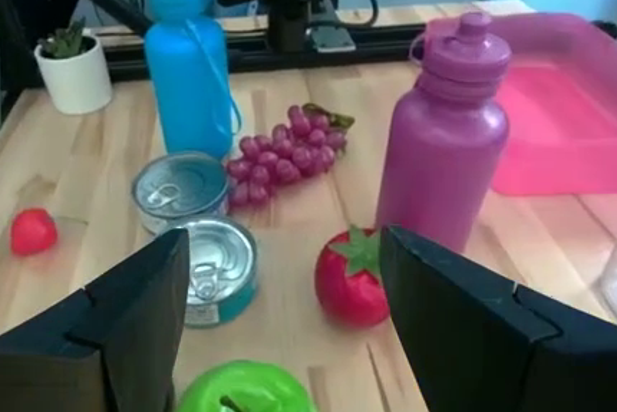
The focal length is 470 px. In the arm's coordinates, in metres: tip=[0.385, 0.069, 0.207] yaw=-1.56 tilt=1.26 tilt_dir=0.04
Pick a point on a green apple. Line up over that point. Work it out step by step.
Green apple: pixel (240, 404)
Going straight down, the gripper lands: below the picture
Error right in the picture ≈ -0.031 m
Error up in the picture ≈ 0.034 m
Picture right, in the arm's axes = (cos(yaw), sin(yaw)) = (cos(-1.56), sin(-1.56)) = (0.011, -1.000)
Picture up, in the arm's axes = (-sin(yaw), cos(yaw)) = (1.000, 0.011)
Move = error right * picture right + error up * picture up = -0.031 * (0.011, -1.000) + 0.034 * (1.000, 0.011) = (0.034, 0.031) m
Target = tip + move = (0.385, 0.069) + (0.034, 0.031) = (0.419, 0.100) m
Length of the move = sqrt(0.034^2 + 0.031^2) = 0.046 m
Lined up to begin with (within 0.02 m)? 0.046 >= 0.02, so no
